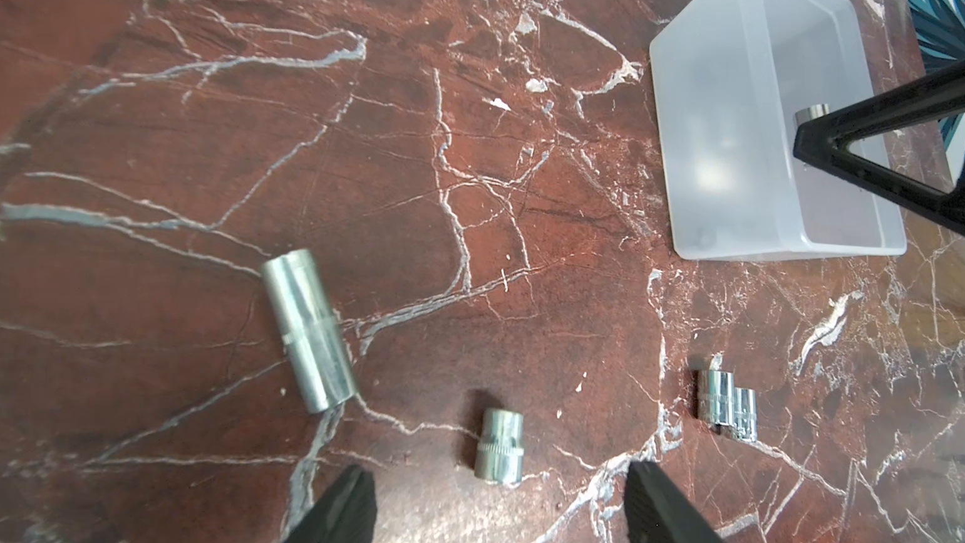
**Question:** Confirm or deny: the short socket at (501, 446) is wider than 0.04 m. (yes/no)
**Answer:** No

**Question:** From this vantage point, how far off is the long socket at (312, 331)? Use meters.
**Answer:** Approx. 0.133 m

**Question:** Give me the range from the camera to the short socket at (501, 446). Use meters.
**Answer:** Approx. 0.157 m

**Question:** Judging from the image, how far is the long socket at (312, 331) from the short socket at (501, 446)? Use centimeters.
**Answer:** Approx. 7.9 cm

